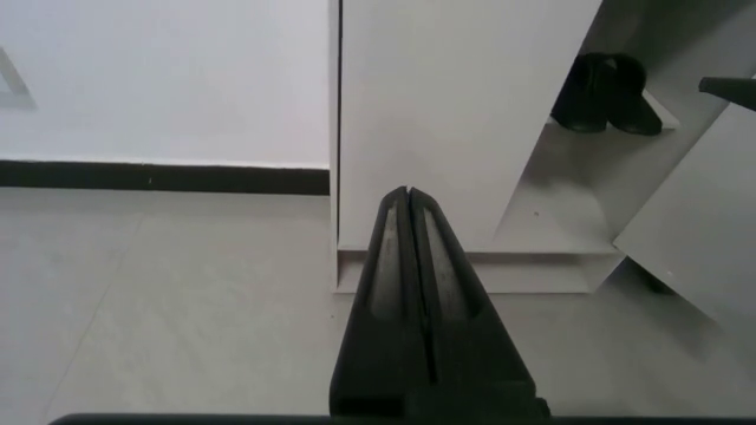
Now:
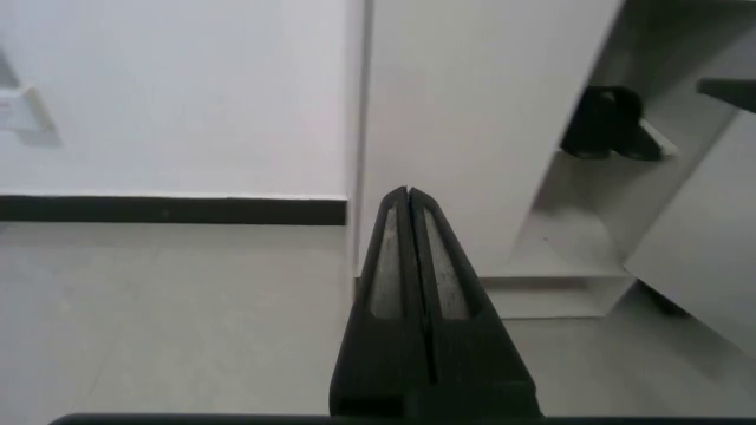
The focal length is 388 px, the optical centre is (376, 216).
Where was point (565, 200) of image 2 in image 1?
[559, 173]
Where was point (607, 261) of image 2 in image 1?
[598, 238]
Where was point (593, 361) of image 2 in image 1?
[578, 338]
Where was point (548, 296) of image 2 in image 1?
[537, 272]
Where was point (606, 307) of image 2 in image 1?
[595, 283]
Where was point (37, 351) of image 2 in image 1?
[18, 318]
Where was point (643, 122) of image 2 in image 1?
[644, 92]
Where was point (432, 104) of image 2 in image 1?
[413, 69]
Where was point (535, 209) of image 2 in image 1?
[526, 184]
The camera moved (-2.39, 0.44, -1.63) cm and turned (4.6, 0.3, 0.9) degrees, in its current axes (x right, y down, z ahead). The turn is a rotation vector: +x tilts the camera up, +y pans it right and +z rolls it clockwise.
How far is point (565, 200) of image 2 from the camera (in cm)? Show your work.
In image 1: (559, 173)
Lens distortion: small
With the camera's turn undone = (559, 173) rotated by (-4.6, -0.3, -0.9) degrees = (555, 202)
Parallax in x = 555 − 565 = -10 px
Pixels from centre = 555 − 376 = 179 px
Depth = (focal length × move right − pixels from centre × move ahead) ÷ parallax = (388 × (-2.39) − 179 × (-1.63)) ÷ (-10) = (-927.32 − (-291.77)) ÷ (-10) = -635.55 ÷ (-10) = 63.6 cm
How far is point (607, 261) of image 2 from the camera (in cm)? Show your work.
In image 1: (598, 238)
Lens distortion: small
With the camera's turn undone = (598, 238) rotated by (-4.6, -0.3, -0.9) degrees = (598, 266)
Parallax in x = 598 − 607 = -9 px, too small to triangulate
Depth ≈ 55.6 cm
